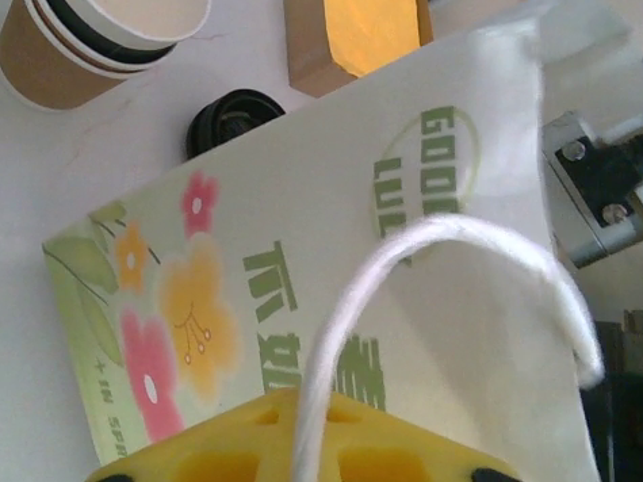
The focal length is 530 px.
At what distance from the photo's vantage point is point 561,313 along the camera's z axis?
91 millimetres

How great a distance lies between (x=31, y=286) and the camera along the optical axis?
0.316 metres

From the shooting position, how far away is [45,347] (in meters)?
0.315

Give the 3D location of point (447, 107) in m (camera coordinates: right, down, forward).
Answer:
(0.026, -0.028, 0.112)

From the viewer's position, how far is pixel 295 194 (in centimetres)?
14.5

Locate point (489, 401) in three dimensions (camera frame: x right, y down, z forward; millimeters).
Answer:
(33, 31, 107)

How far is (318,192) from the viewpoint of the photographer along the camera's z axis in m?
0.139

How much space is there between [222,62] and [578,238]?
0.394 metres

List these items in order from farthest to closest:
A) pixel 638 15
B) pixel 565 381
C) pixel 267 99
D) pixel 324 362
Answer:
pixel 638 15, pixel 267 99, pixel 565 381, pixel 324 362

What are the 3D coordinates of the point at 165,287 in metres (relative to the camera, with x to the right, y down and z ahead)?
(-0.057, 0.017, 0.194)

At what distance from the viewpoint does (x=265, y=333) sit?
6.07 inches

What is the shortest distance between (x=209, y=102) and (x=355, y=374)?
1.212ft

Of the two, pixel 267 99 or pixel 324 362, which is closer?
pixel 324 362

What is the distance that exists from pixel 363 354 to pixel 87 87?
0.836ft

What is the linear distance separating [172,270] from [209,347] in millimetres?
33

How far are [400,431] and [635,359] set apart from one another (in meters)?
0.089

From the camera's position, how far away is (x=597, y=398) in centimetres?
12.0

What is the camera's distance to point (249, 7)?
51.3 cm

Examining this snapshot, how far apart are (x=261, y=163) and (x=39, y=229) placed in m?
0.236

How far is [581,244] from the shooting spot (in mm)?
147

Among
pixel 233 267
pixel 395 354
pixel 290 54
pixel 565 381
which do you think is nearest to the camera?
pixel 565 381

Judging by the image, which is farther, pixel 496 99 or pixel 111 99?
pixel 111 99

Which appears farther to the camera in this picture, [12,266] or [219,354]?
[12,266]
